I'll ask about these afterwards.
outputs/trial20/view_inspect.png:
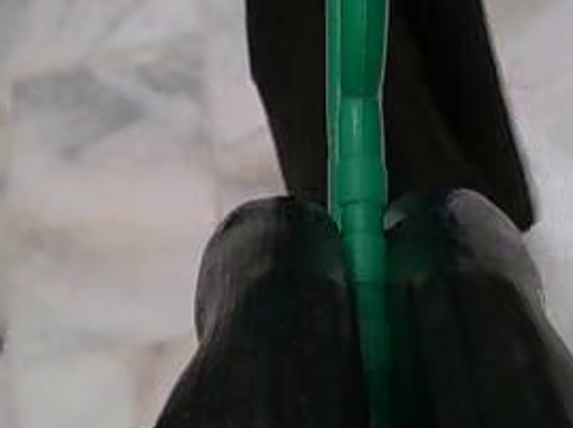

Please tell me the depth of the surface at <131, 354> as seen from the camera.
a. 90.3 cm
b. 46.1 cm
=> a
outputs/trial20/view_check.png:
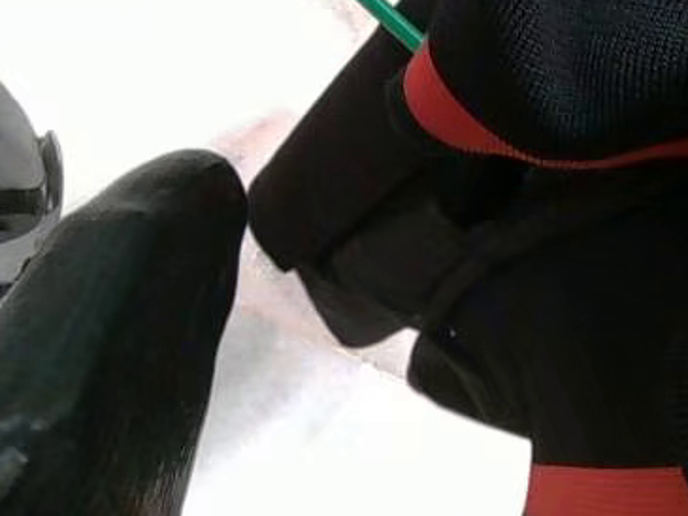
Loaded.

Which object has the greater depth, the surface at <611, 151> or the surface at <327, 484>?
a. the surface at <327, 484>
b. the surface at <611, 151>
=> a
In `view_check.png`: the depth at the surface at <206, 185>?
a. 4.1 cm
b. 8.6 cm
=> b
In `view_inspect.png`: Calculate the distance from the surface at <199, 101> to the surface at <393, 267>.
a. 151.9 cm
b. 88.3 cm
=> b
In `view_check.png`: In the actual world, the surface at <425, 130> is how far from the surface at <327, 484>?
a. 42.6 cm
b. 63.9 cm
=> b
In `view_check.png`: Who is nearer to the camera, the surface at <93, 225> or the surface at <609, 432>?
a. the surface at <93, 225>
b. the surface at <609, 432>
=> a
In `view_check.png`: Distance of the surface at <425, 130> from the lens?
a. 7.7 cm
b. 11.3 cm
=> b
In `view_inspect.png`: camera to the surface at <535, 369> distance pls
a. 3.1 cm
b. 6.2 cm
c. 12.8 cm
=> b
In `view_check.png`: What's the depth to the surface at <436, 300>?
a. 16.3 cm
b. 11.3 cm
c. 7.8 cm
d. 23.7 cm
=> a
